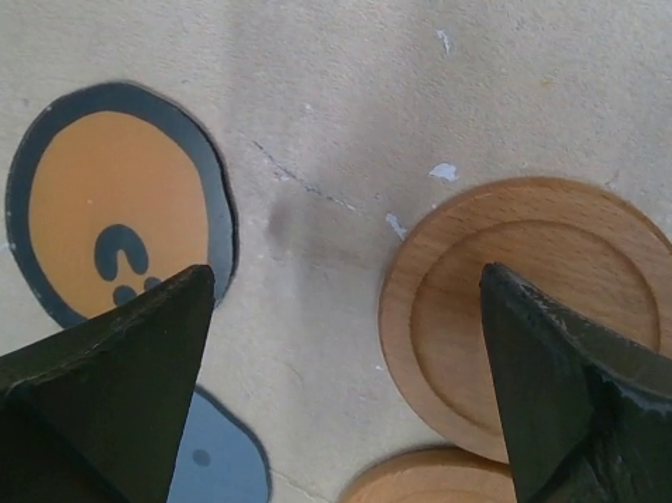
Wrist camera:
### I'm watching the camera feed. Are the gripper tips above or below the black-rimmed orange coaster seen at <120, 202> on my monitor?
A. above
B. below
B.

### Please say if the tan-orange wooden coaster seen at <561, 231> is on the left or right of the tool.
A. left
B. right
B.

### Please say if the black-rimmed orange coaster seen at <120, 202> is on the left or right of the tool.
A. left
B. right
A.

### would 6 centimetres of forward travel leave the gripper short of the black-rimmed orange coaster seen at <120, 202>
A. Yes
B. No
B.

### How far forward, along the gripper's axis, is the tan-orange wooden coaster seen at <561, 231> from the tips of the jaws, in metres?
0.011 metres

